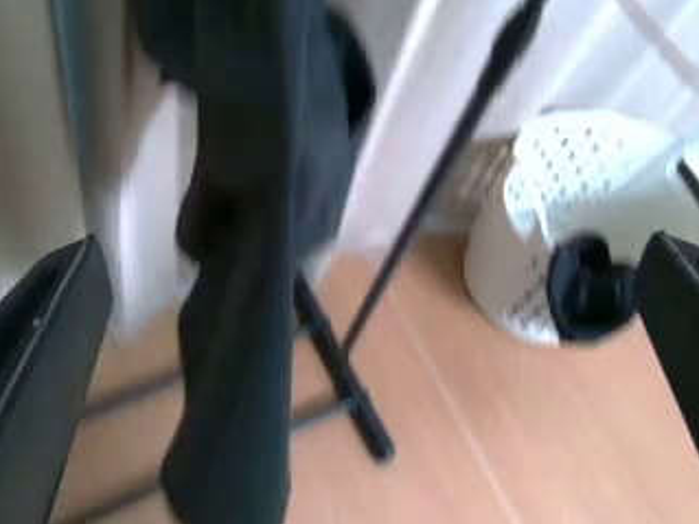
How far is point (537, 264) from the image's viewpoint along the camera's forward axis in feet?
4.120

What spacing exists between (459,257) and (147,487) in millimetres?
816

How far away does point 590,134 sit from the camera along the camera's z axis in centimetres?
147.8

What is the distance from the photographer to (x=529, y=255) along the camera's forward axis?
49.78 inches

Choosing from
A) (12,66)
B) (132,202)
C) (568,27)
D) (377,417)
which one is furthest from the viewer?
(377,417)

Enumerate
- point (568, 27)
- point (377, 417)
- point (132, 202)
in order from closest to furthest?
point (132, 202) → point (568, 27) → point (377, 417)

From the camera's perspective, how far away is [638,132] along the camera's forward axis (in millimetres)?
1454

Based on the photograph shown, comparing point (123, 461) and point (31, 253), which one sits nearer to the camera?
point (31, 253)

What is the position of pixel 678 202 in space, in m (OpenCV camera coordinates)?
(0.646, -0.116, 1.440)

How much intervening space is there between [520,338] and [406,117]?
57.1cm

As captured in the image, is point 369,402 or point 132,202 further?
point 369,402

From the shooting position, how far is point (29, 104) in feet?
2.407

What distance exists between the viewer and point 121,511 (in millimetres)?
1154

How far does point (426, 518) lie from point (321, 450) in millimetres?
221

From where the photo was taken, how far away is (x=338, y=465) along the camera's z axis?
127.7cm

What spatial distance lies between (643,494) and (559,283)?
0.510 meters

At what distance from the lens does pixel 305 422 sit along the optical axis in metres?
1.297

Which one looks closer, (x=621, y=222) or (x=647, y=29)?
(x=647, y=29)

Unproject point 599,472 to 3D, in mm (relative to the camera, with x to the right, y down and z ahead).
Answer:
(482, 408, 1389)

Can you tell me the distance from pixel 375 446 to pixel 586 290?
18.01 inches

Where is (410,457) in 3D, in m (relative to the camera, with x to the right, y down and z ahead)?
(0.112, 0.361, 1.317)

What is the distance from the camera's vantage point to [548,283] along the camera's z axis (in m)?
1.195

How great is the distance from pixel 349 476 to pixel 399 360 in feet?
0.859
